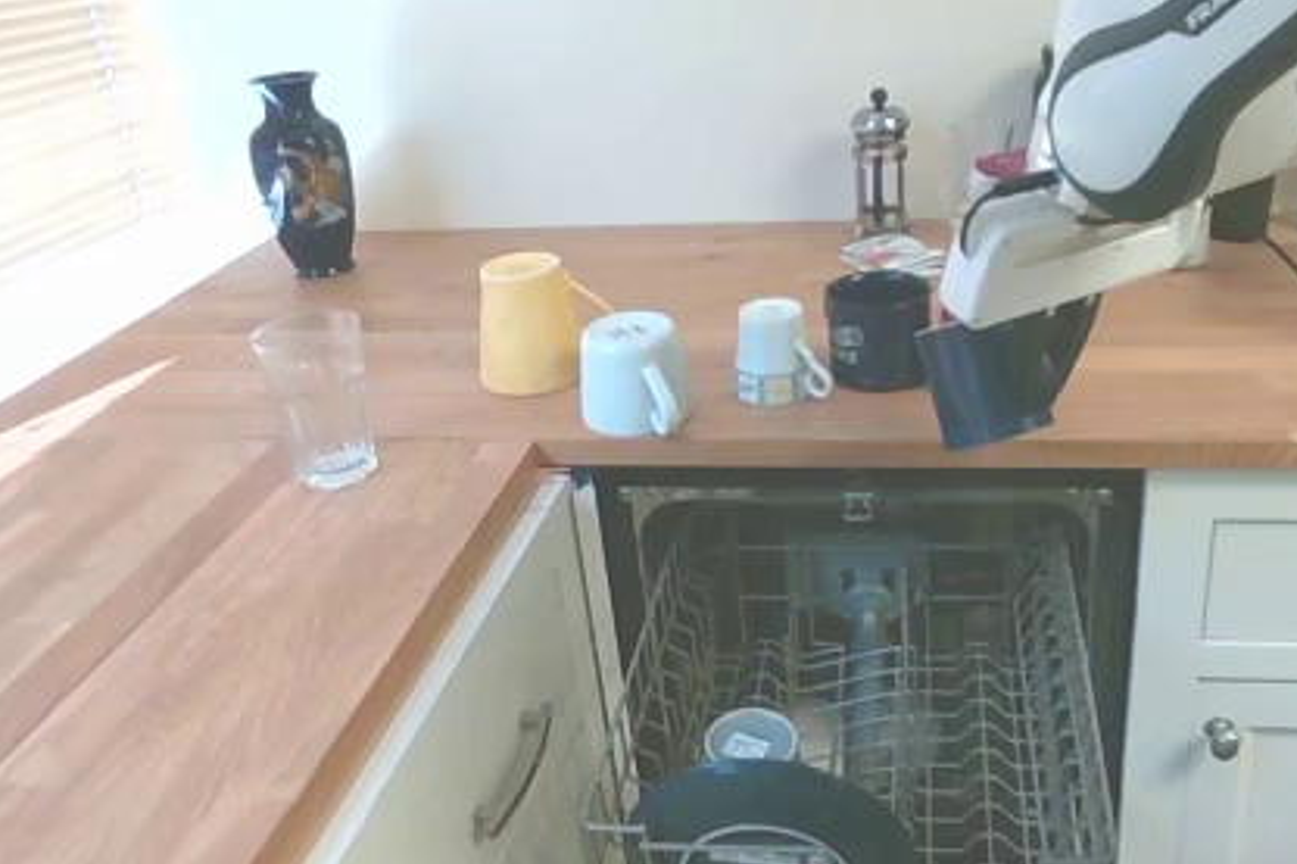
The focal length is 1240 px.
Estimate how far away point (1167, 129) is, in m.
0.597
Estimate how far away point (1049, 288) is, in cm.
80.8
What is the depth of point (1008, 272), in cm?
77.8
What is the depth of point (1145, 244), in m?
0.837
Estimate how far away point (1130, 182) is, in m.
0.619
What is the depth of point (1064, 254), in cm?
79.8
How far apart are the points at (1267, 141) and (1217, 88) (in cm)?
7.6
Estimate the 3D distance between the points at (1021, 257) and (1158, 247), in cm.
12.8
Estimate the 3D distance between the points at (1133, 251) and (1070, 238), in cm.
6.4
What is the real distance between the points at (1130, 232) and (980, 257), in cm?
12.8
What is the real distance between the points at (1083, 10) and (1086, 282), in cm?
18.8
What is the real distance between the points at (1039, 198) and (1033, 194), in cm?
0.6
